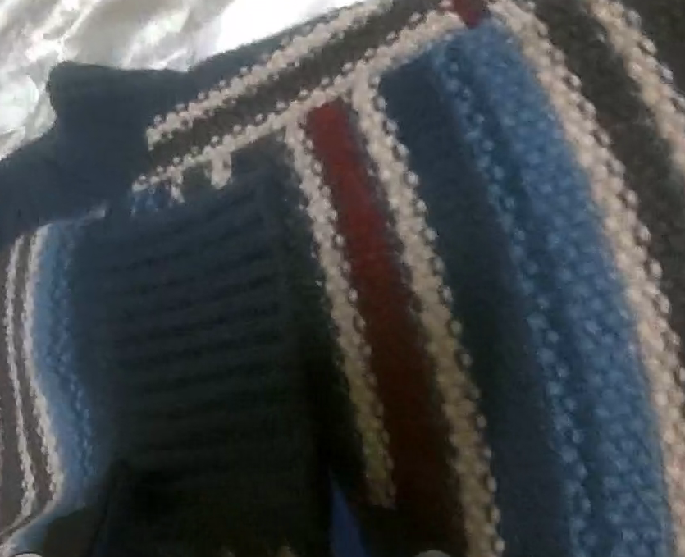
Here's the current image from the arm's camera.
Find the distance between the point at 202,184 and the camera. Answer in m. About 0.138 m from the camera.
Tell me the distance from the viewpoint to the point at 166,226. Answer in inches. 5.3 in from the camera.
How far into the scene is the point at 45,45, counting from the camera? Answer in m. The depth is 0.201 m.
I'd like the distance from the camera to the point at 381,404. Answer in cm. 10.8 cm, roughly.
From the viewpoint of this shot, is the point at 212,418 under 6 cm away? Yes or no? no
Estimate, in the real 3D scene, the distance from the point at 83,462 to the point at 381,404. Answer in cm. The distance is about 9.3 cm.
